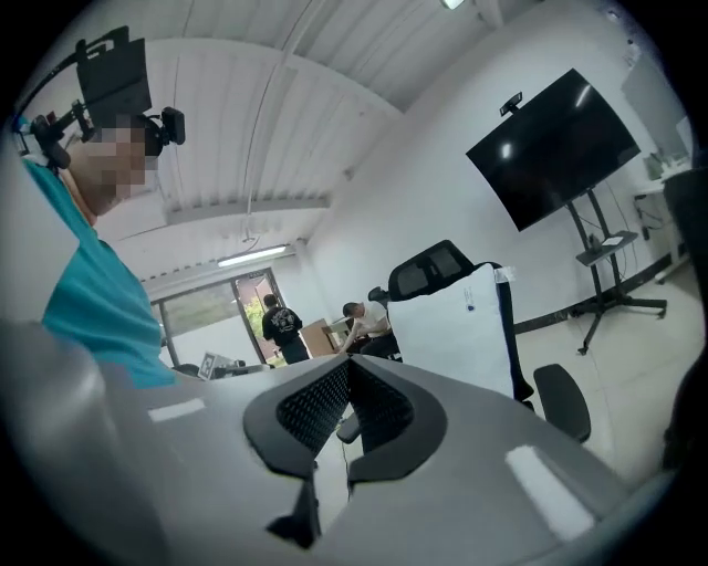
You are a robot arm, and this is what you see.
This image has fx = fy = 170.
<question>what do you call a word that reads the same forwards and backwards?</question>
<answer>it's called a palindrome.</answer>
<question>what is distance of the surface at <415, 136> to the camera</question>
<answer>4.8 ft</answer>
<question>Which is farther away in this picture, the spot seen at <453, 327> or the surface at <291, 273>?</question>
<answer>The surface at <291, 273></answer>
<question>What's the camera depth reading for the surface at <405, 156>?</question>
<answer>5.3 ft</answer>
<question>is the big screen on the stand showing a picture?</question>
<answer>no, it's just dark</answer>
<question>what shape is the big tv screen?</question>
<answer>a rectangle</answer>
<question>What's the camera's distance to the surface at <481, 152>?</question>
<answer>2.7 ft</answer>
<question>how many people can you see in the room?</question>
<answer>there are three people in view.</answer>
